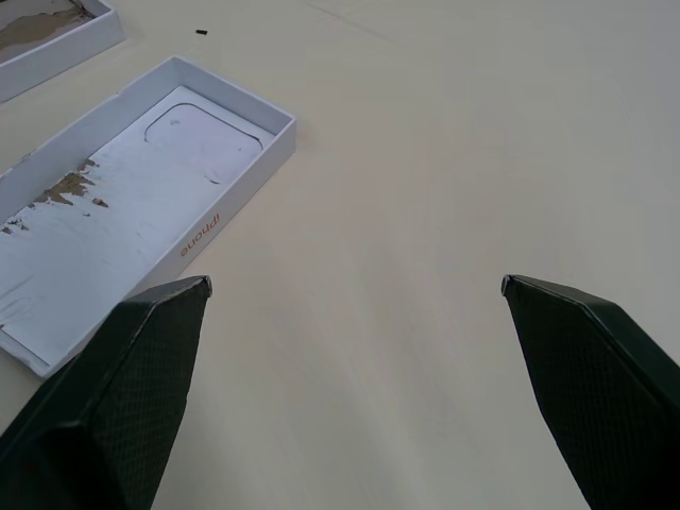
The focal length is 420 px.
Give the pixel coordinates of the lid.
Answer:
(138, 213)

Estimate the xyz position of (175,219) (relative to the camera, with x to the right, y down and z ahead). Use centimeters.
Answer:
(-9.0, -1.9, 23.6)

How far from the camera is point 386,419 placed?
0.617ft

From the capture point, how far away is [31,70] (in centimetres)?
27.4

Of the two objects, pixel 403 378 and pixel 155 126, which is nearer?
pixel 403 378

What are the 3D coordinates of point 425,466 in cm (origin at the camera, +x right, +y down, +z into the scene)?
(3.9, 9.1, 17.8)

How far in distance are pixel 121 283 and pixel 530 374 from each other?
0.649 ft

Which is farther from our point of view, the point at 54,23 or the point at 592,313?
the point at 54,23

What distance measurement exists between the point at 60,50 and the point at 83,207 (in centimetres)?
12.9

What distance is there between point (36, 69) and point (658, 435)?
36.0 cm

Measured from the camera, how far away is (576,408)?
0.07 metres

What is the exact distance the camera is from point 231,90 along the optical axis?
0.894 feet

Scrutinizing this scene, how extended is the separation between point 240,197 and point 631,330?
0.20m

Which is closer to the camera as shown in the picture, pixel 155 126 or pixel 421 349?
pixel 421 349

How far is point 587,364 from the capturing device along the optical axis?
2.75 inches

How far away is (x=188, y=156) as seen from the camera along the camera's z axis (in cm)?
25.8

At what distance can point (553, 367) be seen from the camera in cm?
8.1

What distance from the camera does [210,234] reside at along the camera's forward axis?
0.23 m
